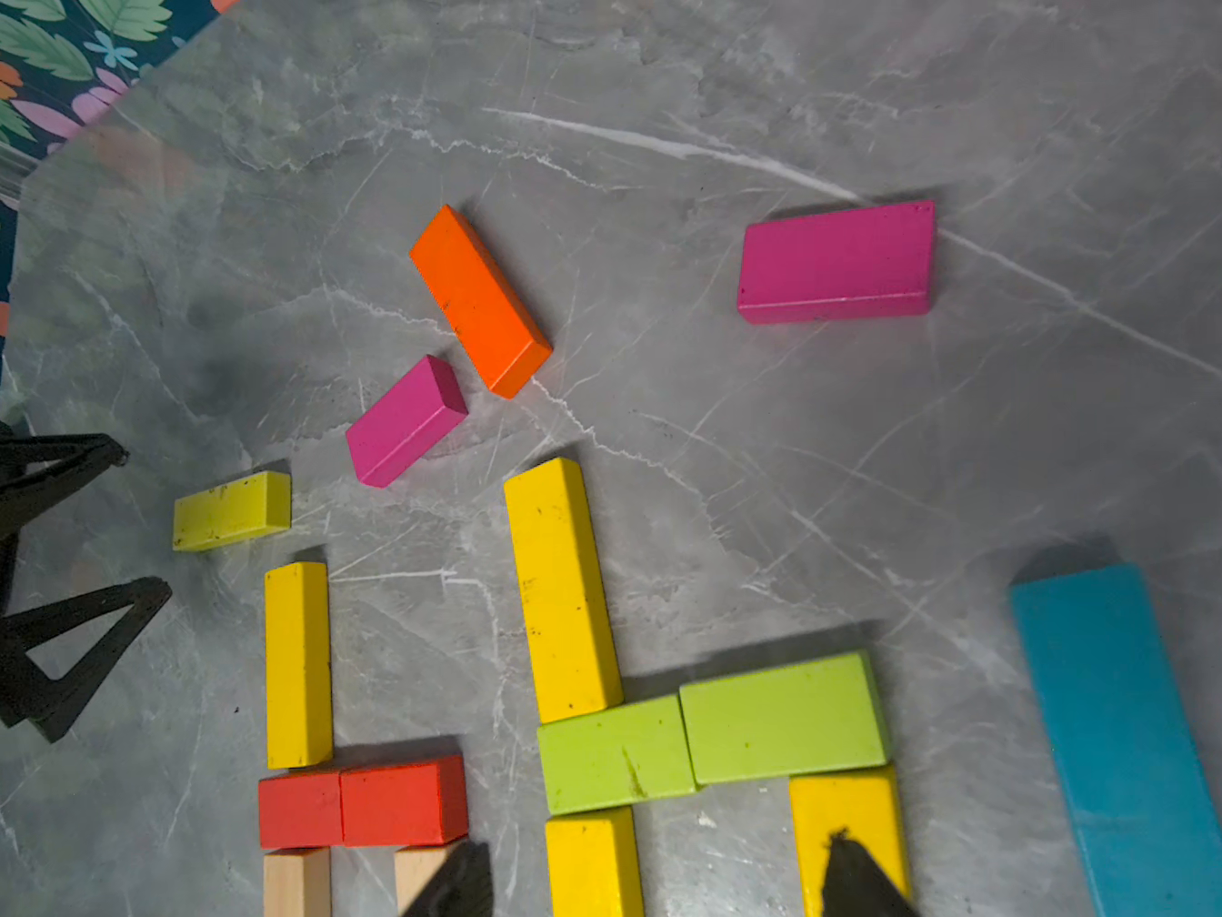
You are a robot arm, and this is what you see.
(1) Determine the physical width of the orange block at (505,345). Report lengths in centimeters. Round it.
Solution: Roughly 3 centimeters
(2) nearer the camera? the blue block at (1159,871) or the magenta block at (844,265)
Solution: The blue block
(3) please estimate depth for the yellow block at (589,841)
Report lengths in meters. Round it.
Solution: Roughly 0.21 meters
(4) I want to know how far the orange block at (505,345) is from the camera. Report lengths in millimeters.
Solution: Roughly 256 millimeters
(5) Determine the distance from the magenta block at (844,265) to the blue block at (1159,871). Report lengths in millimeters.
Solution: Roughly 171 millimeters
